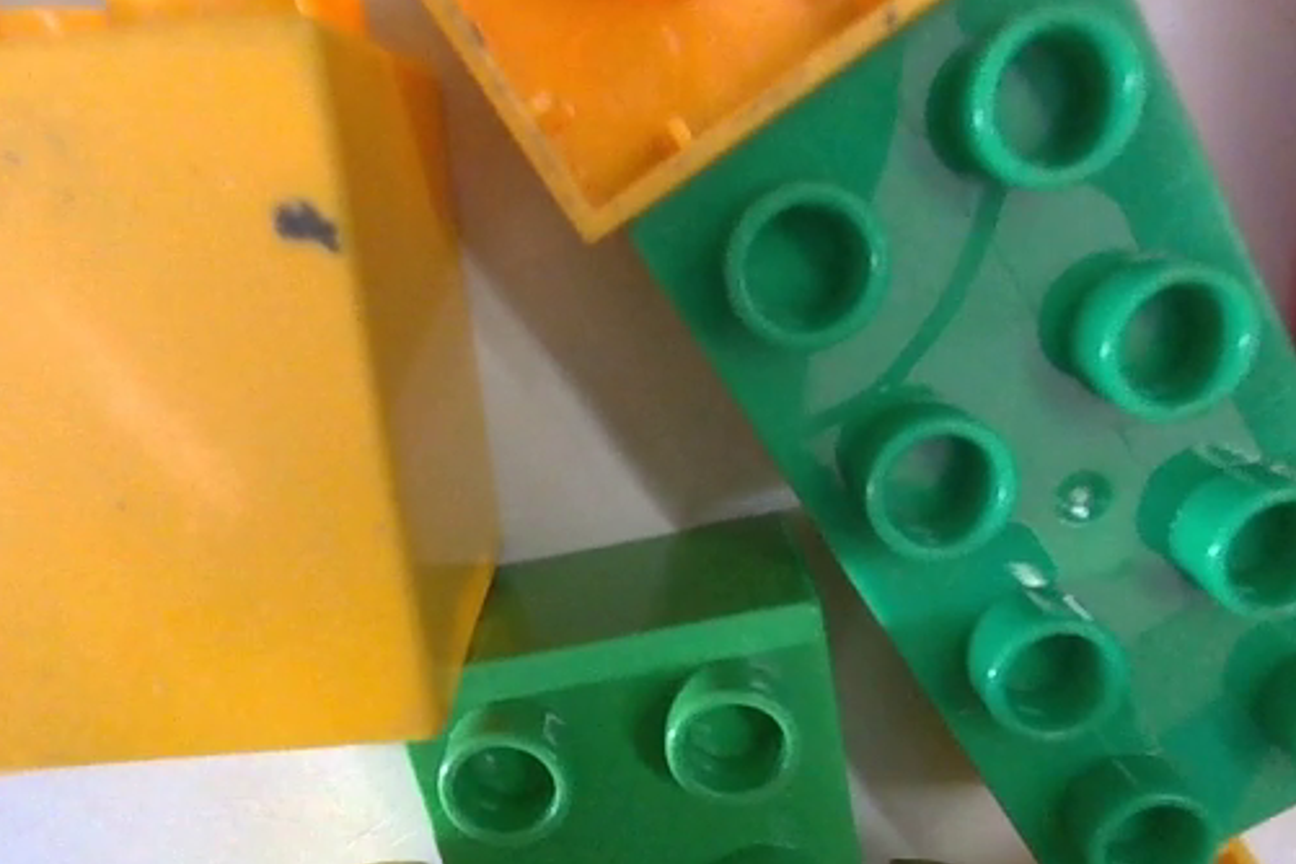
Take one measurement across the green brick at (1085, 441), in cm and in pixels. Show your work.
True size ≈ 3.1 cm
Opposite edges: (860, 587), (1277, 318)
Size in the image = √((1277 - 860)² + (587 - 318)²) = 496 px
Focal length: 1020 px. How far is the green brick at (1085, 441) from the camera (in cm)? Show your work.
Distance from the camera = focal length · true size / size in the image = 1020 · 3.1 / 496 = 6.4 cm
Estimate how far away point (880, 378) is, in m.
0.064
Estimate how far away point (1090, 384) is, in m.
0.062
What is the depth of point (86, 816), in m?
0.097
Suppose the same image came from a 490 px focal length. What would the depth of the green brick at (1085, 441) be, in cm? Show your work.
Distance from the camera = focal length · true size / size in the image = 490 · 3.1 / 496 = 3.1 cm
